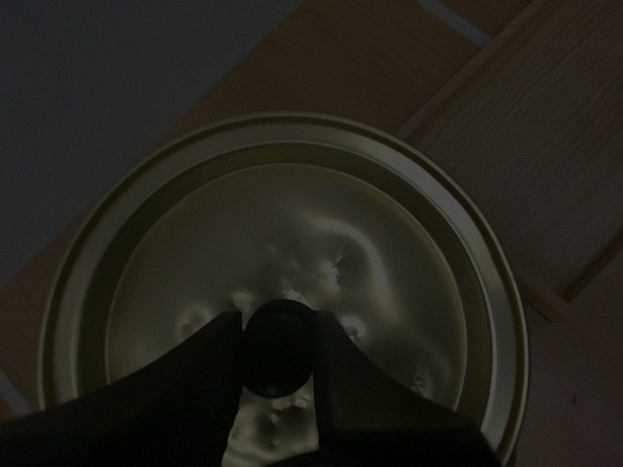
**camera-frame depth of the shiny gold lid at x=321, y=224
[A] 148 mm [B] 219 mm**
A

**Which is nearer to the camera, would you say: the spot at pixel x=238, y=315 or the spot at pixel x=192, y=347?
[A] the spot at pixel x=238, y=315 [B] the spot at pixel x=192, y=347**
B

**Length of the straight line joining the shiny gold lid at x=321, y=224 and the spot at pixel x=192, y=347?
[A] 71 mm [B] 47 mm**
A

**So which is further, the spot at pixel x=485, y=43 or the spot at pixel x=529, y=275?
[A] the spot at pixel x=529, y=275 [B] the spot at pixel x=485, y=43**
B

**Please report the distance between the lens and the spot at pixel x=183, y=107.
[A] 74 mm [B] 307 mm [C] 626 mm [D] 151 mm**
B

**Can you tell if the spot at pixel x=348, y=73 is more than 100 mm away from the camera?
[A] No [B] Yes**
B

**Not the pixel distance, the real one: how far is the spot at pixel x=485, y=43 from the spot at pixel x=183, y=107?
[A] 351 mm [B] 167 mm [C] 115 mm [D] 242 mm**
D

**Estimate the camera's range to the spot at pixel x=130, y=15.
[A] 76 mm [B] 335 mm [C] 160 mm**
B

